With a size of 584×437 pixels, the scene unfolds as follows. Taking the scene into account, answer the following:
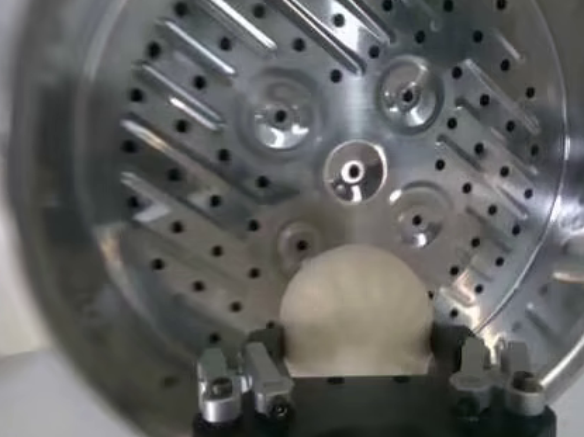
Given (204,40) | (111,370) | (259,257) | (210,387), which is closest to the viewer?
(210,387)

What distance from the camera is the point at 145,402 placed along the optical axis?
225 mm

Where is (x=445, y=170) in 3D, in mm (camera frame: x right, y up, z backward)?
(91, 28, -269)

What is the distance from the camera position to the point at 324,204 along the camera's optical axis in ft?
0.860

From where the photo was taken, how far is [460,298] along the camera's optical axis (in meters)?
0.285

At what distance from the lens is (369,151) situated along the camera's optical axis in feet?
0.852

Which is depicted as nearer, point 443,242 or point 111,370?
point 111,370

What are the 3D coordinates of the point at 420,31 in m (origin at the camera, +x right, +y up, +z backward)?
(0.070, 0.102, -0.250)

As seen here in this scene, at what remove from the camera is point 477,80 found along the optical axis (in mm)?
259

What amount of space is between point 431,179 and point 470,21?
9.0 centimetres

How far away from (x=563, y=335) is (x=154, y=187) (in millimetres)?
236

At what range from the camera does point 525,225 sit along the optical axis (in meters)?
0.278

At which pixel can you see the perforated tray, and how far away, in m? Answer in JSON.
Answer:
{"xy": [345, 166], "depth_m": 0.259}

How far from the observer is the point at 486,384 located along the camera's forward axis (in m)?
0.143

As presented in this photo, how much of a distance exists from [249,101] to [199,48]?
34 mm

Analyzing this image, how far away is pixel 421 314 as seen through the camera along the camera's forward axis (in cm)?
22.3

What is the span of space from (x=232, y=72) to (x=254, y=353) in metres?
0.139

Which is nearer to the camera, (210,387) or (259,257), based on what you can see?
(210,387)
